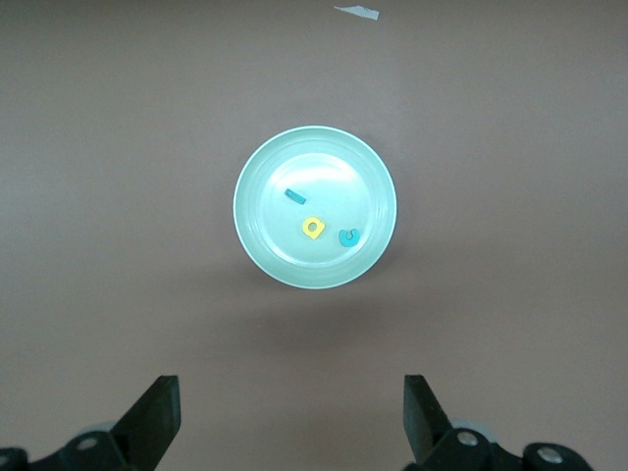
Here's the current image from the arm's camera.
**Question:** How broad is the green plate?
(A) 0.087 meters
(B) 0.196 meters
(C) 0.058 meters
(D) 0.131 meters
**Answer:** B

